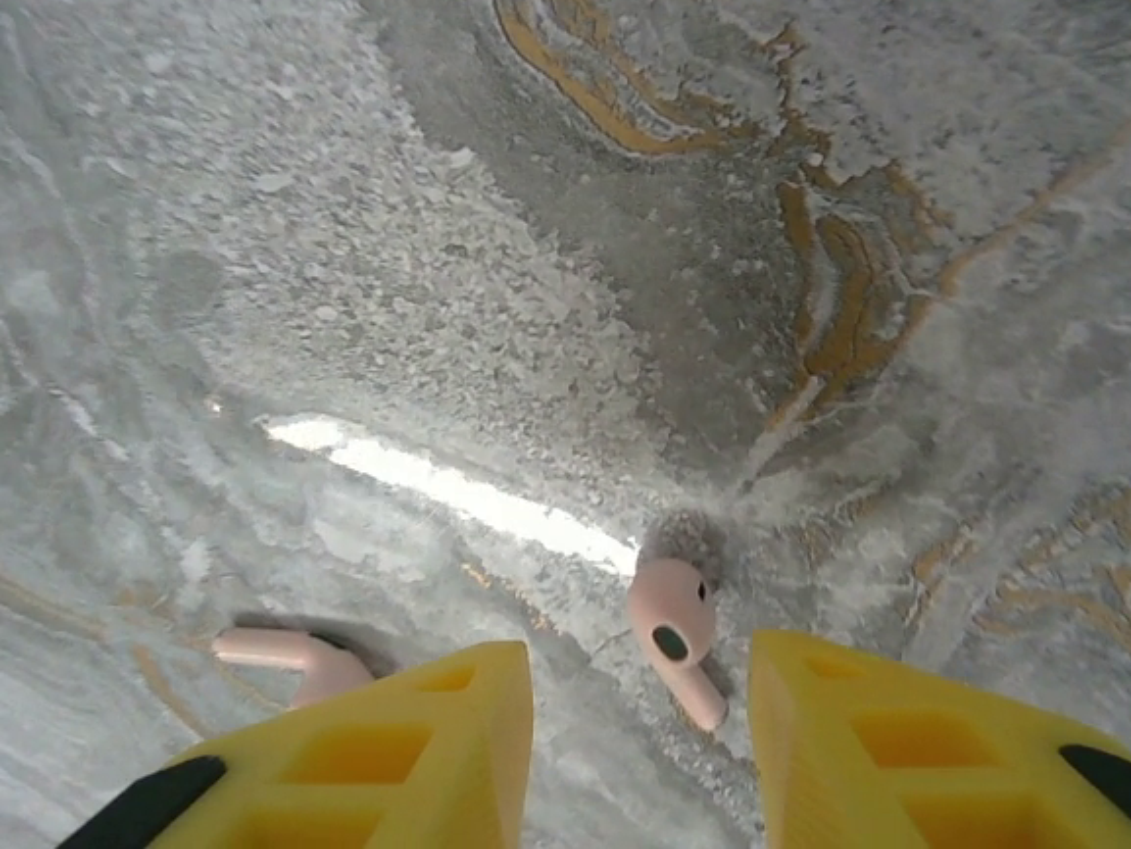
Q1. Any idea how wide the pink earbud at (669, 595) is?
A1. Approx. 0.01 metres

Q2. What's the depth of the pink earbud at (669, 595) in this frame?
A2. Approx. 0.11 metres

